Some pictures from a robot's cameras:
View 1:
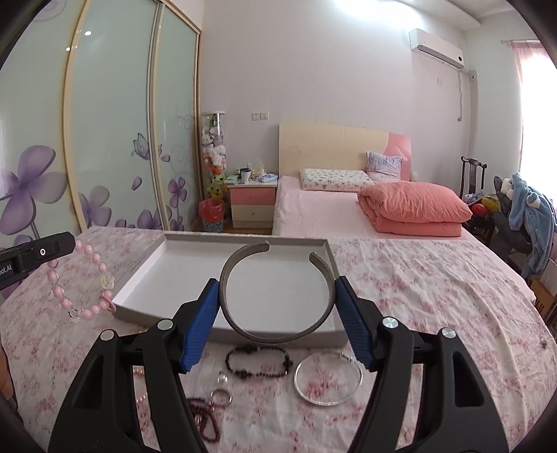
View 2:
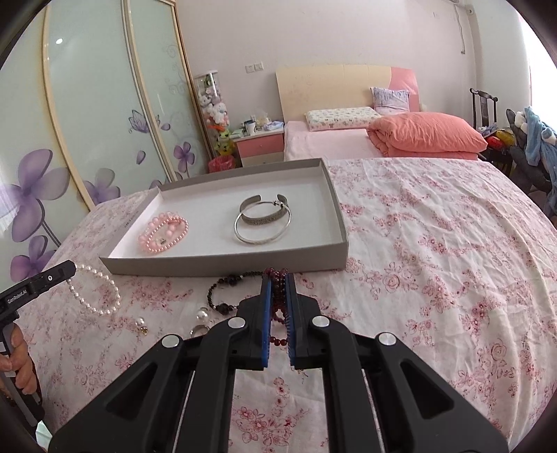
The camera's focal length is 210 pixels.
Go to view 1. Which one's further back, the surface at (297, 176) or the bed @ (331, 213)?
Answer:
the surface at (297, 176)
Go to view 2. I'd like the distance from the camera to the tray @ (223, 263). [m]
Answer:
0.20 metres
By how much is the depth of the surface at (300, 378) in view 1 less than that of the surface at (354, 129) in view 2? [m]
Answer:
1.36 metres
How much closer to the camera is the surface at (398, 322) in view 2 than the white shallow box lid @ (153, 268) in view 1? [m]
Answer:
0.20 metres
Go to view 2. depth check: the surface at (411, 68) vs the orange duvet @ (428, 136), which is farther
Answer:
the surface at (411, 68)
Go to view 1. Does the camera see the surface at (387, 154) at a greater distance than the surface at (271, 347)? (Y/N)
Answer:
Y
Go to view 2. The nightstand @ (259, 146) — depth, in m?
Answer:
1.88 metres
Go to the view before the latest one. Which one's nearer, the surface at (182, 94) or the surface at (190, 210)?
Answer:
the surface at (182, 94)
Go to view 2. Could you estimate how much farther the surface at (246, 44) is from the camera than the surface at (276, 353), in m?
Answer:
1.39 metres
